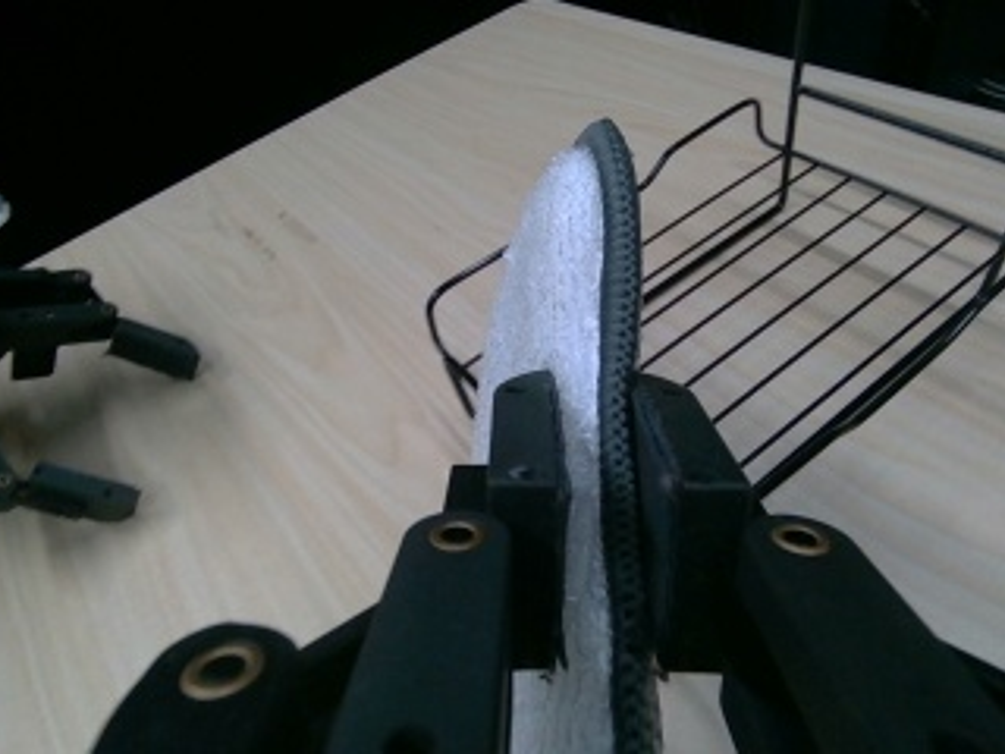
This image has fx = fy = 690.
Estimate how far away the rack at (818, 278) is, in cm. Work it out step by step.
Actual size ≈ 12.3 cm
Opposite edges: (791, 87), (987, 299)
Size in the image = √((987 - 791)² + (299 - 87)²) = 289 px
Distance = focal length · actual size / size in the image = 690 · 12.3 / 289 = 29.4 cm
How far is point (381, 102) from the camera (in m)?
0.52
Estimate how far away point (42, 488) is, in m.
0.27
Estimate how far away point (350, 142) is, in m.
0.49
